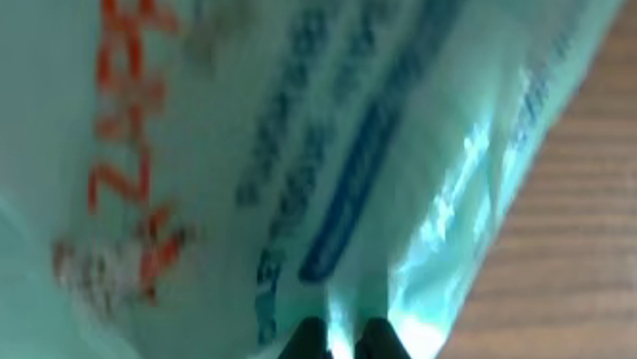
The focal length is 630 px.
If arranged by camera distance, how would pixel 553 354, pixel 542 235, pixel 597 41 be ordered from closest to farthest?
pixel 597 41
pixel 542 235
pixel 553 354

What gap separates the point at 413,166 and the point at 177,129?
0.035 m

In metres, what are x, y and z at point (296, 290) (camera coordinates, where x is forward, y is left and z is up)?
(0.097, 0.003, -0.017)

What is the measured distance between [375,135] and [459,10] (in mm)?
21

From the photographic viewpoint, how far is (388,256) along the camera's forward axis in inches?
3.95

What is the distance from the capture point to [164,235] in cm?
9.3

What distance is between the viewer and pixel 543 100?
0.101m

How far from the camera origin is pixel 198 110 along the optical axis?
3.33 inches

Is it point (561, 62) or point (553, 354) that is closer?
point (561, 62)

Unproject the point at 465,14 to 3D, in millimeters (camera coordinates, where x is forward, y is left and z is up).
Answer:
(87, -21, 24)

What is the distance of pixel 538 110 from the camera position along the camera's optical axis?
0.101 m

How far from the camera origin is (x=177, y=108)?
8.4 centimetres

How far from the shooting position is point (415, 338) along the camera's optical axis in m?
0.119

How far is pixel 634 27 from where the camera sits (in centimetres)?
10.1

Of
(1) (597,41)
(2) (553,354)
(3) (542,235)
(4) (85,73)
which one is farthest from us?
(2) (553,354)

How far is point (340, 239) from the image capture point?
3.79 inches

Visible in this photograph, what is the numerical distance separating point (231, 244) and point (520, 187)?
5.4cm

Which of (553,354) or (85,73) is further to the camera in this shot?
(553,354)

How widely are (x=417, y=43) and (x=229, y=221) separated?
0.123ft

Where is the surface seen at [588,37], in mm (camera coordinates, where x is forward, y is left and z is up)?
(98, -44, 23)

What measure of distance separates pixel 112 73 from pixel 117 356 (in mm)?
46

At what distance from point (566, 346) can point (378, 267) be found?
0.068 m
